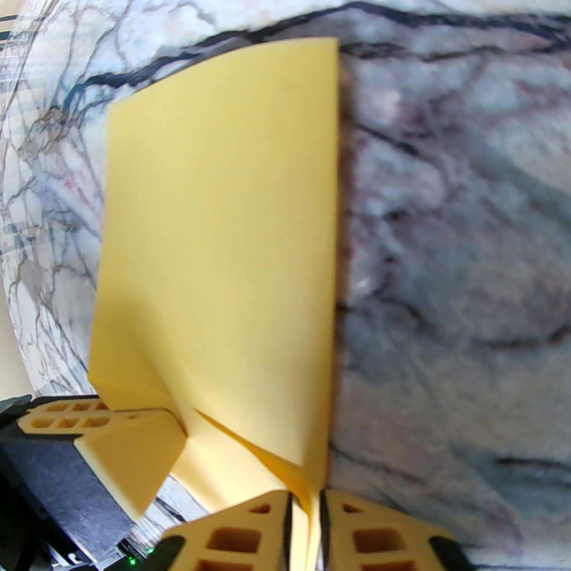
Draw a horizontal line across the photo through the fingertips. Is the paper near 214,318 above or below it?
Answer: above
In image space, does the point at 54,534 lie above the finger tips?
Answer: no
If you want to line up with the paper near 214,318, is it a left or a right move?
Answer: left
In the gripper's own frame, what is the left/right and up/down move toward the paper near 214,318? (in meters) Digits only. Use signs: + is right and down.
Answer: [-0.027, -0.034]
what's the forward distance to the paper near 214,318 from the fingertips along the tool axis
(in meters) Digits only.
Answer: 0.024
